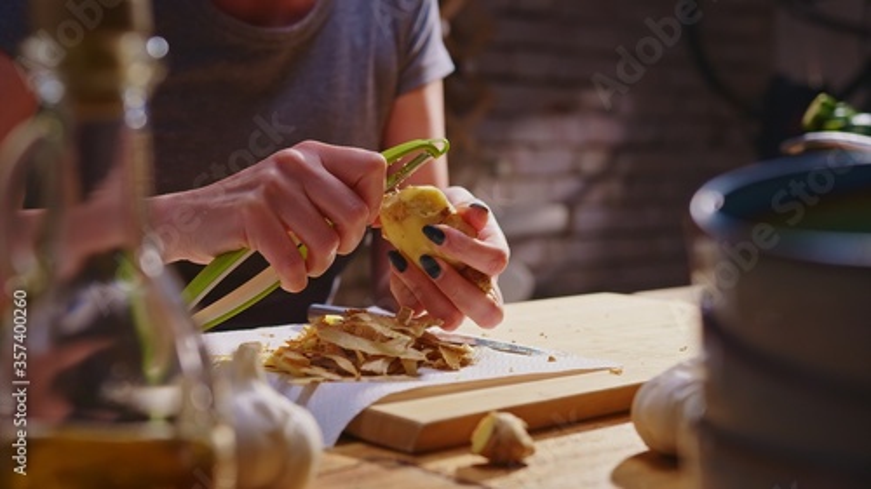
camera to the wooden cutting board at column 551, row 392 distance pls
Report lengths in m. around 1.046 m
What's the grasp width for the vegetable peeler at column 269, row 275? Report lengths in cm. around 3.4 cm
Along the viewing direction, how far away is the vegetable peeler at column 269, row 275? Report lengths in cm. around 120.0 cm
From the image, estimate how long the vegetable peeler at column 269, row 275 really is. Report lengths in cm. around 19.7 cm
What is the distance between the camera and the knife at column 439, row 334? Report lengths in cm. around 121.7 cm
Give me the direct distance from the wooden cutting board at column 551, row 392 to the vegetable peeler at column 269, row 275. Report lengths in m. around 0.238 m
